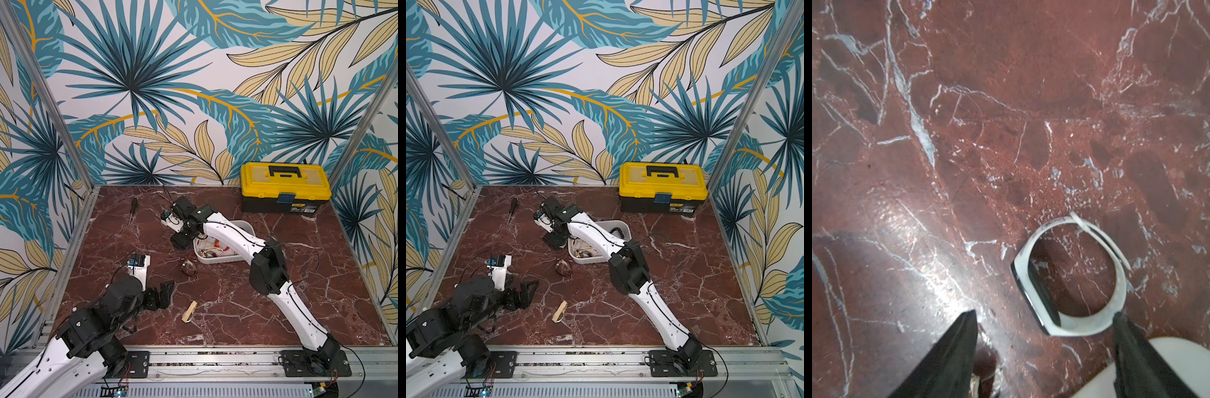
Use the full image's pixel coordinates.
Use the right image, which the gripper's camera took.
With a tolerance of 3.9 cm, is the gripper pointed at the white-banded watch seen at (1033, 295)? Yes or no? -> yes
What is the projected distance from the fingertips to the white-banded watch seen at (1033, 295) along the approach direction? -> 1.1 in
